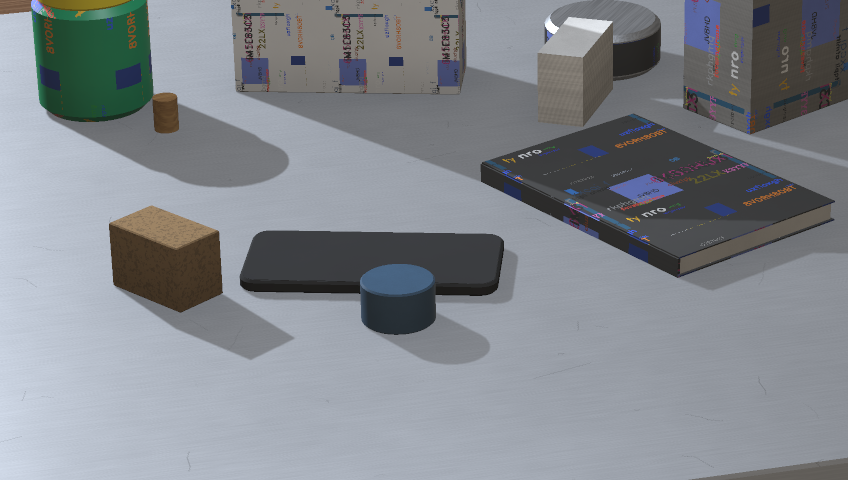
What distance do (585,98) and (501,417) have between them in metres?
0.437

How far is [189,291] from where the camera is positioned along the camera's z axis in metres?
1.729

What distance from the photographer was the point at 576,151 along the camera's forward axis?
190.8 centimetres

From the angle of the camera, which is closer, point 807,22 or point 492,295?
point 492,295

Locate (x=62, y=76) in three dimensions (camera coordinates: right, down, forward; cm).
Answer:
(-25.4, -11.5, 199.8)

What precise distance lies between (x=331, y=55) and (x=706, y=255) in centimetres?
39.1

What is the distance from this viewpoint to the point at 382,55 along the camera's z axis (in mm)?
2037

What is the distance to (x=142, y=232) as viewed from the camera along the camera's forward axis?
1733 millimetres

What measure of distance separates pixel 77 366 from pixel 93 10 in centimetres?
39.1

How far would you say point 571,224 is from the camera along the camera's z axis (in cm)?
183.1

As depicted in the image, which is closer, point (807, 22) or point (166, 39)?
point (807, 22)

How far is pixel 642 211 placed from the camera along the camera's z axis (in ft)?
5.958

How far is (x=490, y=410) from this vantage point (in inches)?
63.18

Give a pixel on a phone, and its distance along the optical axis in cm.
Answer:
(365, 252), 178.3 cm

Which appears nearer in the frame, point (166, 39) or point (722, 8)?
point (722, 8)

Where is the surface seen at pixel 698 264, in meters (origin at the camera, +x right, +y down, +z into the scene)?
(0.171, 0.015, 1.768)

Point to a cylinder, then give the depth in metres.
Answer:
[165, 113], 1.985 metres

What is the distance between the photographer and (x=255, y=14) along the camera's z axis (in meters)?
2.034

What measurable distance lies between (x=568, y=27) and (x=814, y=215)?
0.281m
